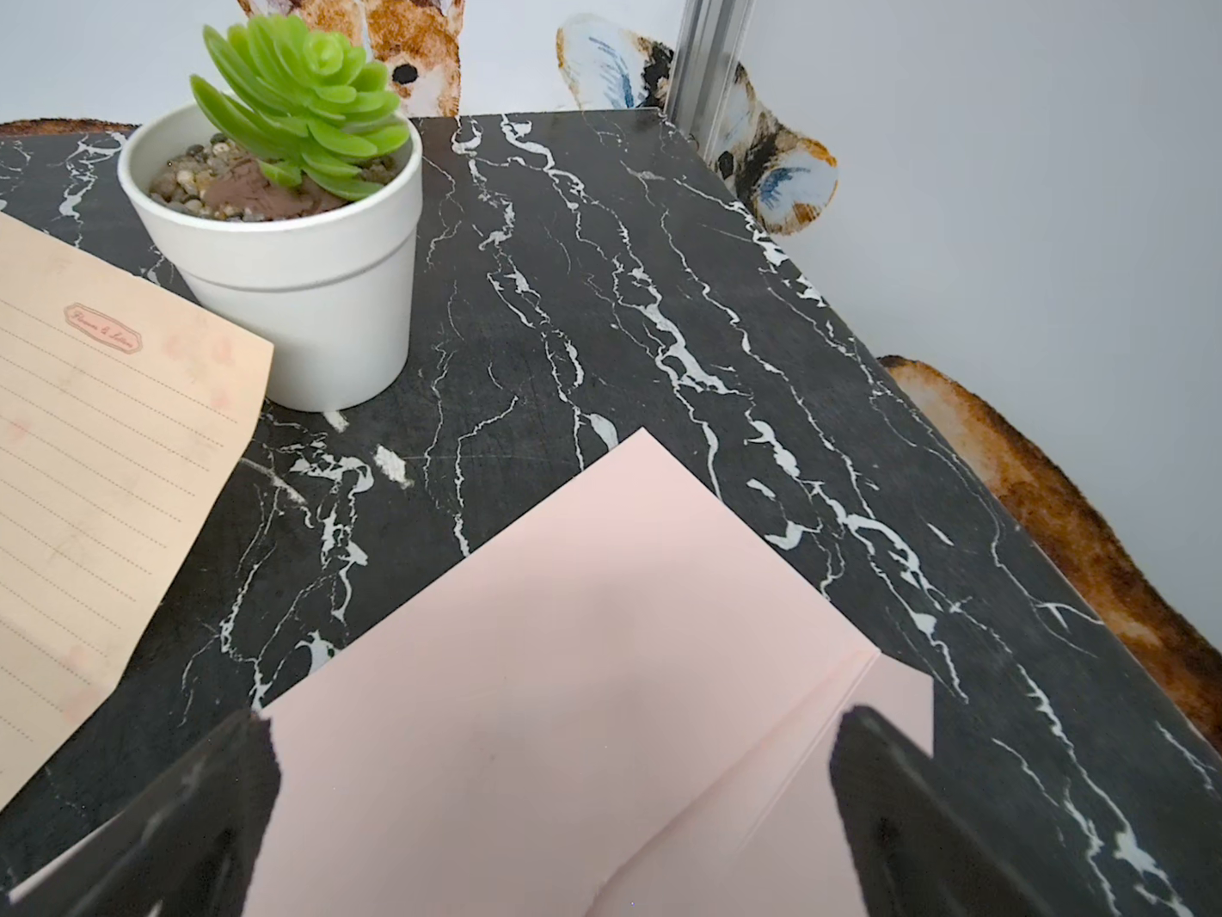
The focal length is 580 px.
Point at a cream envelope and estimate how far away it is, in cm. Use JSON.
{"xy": [559, 742], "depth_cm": 16.5}
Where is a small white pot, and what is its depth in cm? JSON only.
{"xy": [307, 280], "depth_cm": 17.7}
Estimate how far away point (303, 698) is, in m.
0.165
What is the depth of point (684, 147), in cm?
41.0
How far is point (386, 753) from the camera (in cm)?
15.9
